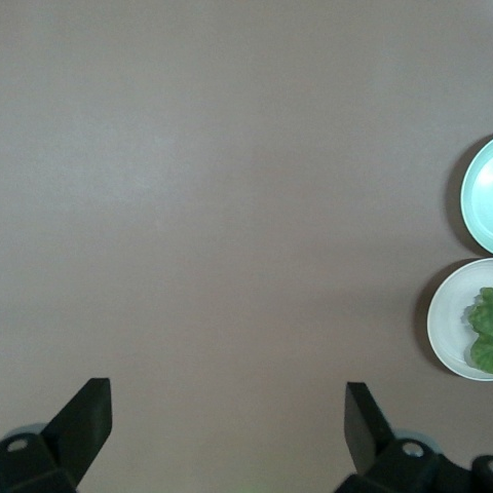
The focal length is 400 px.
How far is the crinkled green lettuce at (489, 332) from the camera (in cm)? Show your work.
True size ≈ 13.5 cm
Edges: (489, 288), (489, 372)
Apparent size = 372 - 288 = 84 px
Depth = focal length × true size / apparent size = 400 × 13.5 / 84 = 64.3 cm
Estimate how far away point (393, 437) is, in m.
0.117
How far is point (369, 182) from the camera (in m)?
0.610
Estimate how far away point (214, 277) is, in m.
0.632
